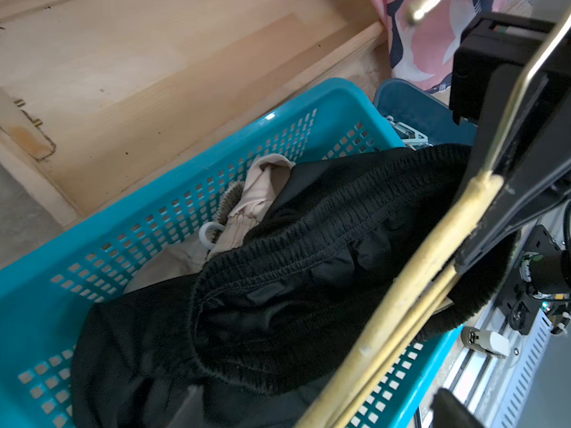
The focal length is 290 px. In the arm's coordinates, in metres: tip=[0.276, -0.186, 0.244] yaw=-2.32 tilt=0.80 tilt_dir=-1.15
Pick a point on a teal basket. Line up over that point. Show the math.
Teal basket: at (9, 337)
Where the gripper would land: (258, 334)
Offset right in the image ~ -0.137 m
Offset up in the image ~ 0.004 m
Image right, in the arm's axes = (cos(yaw), sin(yaw)) = (cos(-2.32), sin(-2.32)) = (-0.681, -0.732)
Image up, in the arm's axes = (-sin(yaw), cos(yaw)) = (0.732, -0.681)
Move = offset right * image right + offset up * image up = -0.137 * (-0.681, -0.732) + 0.004 * (0.732, -0.681) = (0.096, 0.098) m
Target = tip + move = (0.276, -0.186) + (0.096, 0.098) = (0.372, -0.088) m
Length of the move = sqrt(0.096**2 + 0.098**2) = 0.137 m
Lined up to begin with (within 0.02 m)? 0.137 >= 0.02, so no
